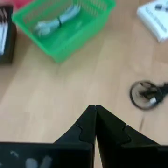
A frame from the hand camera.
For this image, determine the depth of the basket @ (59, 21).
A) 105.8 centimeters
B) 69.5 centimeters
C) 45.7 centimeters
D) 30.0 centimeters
D
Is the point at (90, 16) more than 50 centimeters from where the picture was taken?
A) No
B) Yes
A
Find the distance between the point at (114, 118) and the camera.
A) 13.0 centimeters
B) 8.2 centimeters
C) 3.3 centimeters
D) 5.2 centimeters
B
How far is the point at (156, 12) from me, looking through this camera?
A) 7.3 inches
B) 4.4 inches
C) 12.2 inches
C
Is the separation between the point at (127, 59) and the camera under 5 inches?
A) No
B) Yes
A
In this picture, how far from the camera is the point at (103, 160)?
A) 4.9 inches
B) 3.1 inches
B
